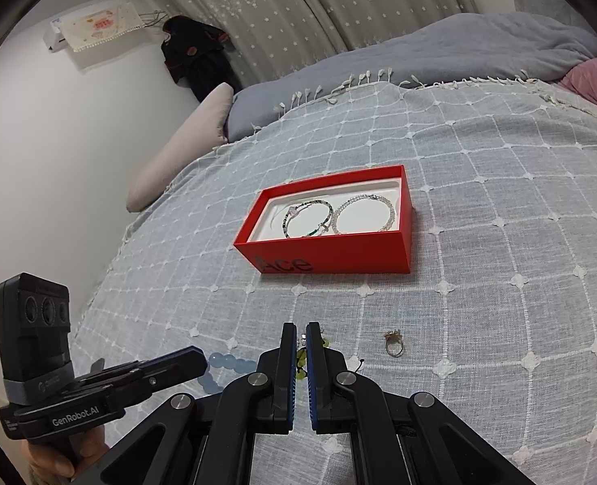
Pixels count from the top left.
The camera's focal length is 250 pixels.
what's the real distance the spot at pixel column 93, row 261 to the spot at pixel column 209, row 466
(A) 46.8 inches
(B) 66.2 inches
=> B
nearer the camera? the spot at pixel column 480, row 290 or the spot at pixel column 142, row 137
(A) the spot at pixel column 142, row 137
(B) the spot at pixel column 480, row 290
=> B
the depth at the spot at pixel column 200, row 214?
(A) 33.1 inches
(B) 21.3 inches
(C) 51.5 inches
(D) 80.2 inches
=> B
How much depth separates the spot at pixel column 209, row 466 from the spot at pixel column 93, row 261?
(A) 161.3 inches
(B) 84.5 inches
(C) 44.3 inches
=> C
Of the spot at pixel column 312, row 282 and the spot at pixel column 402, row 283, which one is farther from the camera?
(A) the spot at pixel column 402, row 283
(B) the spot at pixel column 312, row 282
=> B
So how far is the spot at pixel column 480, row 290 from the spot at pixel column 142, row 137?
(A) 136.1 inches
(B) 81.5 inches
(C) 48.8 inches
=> B
